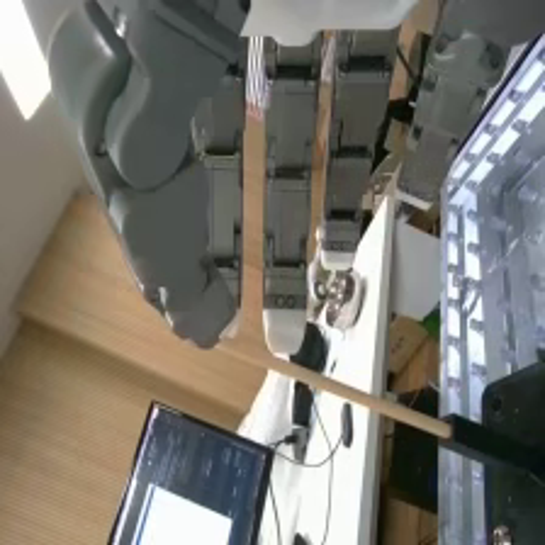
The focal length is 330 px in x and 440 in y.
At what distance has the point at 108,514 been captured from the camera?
85.27 inches

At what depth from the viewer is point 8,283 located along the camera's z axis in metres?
2.360

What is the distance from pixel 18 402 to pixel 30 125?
142.3 centimetres

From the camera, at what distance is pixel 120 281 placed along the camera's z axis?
2.627 m

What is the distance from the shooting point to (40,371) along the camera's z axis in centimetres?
238.8

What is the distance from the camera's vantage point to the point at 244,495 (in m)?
0.774

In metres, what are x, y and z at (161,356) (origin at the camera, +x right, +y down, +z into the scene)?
(-0.853, 0.478, 2.485)

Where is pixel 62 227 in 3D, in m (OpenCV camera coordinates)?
(-1.752, -0.271, 2.709)

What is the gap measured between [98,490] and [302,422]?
6.548ft

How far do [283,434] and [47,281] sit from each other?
95.91 inches

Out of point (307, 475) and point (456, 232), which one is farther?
point (307, 475)

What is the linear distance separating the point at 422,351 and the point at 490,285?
1676 mm

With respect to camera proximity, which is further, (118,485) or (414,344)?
(118,485)

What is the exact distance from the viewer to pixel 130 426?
236.0cm

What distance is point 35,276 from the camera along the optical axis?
100.35 inches

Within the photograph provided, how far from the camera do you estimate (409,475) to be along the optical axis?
2.714 ft

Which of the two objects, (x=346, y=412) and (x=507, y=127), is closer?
(x=507, y=127)

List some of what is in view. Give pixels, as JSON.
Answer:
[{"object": "chopstick", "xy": [354, 392]}]
